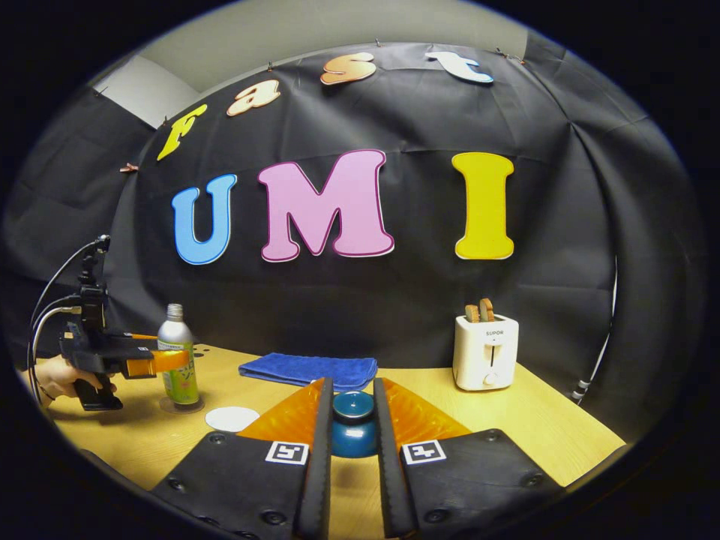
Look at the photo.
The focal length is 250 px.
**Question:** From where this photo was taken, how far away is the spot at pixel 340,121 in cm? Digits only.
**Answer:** 61.8

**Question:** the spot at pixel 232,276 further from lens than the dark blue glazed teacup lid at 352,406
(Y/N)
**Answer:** Y

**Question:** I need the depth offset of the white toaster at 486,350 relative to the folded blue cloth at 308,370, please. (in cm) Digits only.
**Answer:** -19.3

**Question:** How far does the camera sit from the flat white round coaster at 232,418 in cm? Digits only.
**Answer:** 22.9

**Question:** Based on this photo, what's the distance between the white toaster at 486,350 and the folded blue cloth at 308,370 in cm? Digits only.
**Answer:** 43.4

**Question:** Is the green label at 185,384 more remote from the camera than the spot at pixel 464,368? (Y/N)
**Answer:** N

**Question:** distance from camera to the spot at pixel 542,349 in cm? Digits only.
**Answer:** 46.0

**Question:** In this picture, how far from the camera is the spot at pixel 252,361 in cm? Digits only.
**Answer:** 60.7

